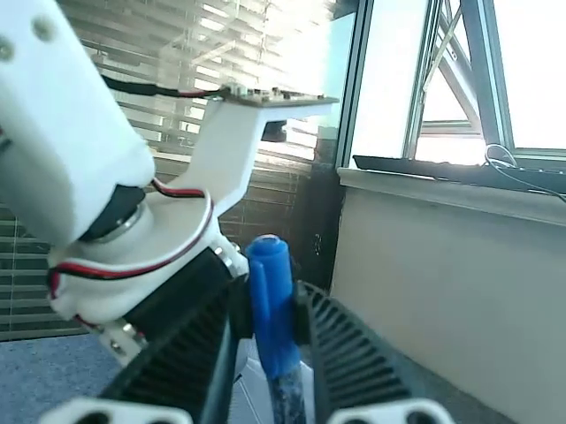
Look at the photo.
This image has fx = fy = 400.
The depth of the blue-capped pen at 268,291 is 117 millimeters.
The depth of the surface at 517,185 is 430 millimeters.
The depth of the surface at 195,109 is 642 millimeters.
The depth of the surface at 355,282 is 702 millimeters.
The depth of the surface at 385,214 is 640 millimeters.
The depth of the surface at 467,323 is 516 millimeters.
